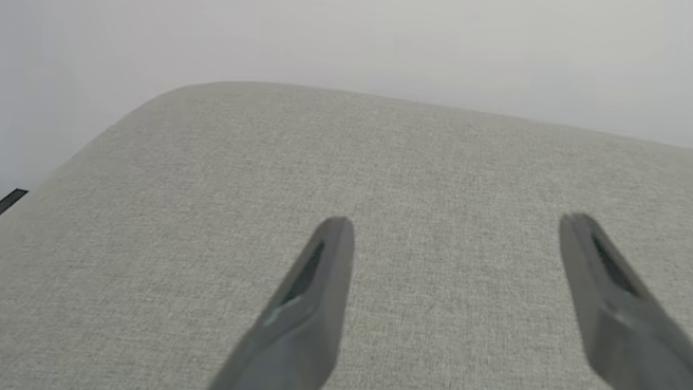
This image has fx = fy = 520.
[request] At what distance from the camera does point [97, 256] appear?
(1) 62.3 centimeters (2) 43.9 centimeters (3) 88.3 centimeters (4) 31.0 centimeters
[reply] (4) 31.0 centimeters
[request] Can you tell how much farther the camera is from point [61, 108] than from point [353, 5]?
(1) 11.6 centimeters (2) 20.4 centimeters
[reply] (2) 20.4 centimeters
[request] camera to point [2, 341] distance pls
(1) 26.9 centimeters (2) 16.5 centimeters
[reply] (1) 26.9 centimeters
